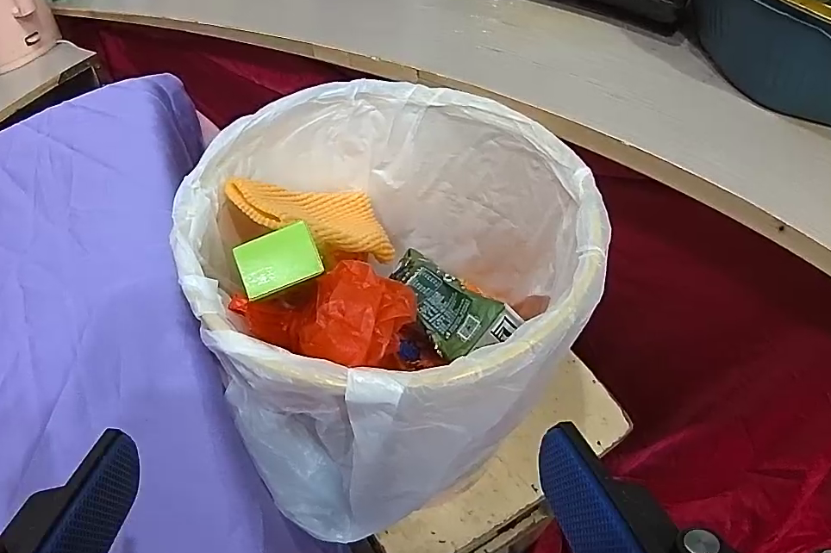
<question>Ignoring the half of the frame that the green box located at [283, 257] is in, which half remains to look at, right or left?</question>
<answer>right</answer>
<question>When the green box located at [283, 257] is dragged toward the photo's centre, which side of it leads, right or left?</question>
<answer>right</answer>
